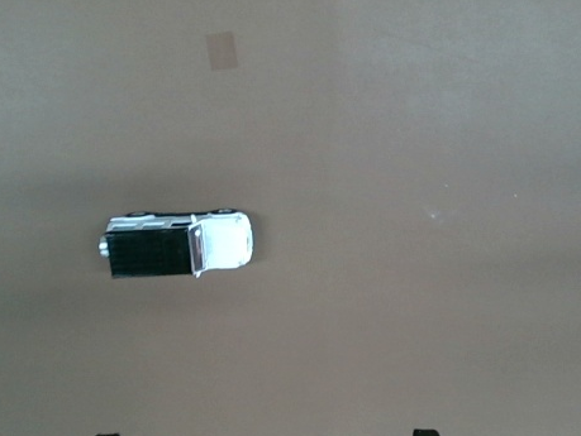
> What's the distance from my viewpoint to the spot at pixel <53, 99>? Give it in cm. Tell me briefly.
Estimated at 44.1cm.
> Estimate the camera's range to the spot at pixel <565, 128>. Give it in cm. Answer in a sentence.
The camera is 46.5cm from the spot at pixel <565, 128>.
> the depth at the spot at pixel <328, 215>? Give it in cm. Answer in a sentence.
I'd say 47.4cm.
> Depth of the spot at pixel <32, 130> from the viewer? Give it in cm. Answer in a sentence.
It's roughly 44.6cm from the lens.
